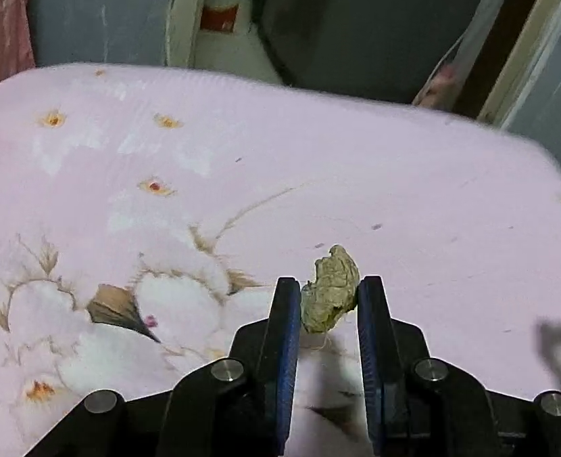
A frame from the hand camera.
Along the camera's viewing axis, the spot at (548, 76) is 74 centimeters out.
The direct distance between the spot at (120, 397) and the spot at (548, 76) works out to 98 centimeters.
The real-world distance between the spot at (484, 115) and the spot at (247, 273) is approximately 89 centimeters.
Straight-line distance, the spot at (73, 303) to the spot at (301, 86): 105 centimeters.
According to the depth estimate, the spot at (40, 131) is 19 centimeters from the camera.
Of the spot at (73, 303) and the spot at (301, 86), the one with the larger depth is the spot at (301, 86).
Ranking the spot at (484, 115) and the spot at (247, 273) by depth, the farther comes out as the spot at (484, 115).
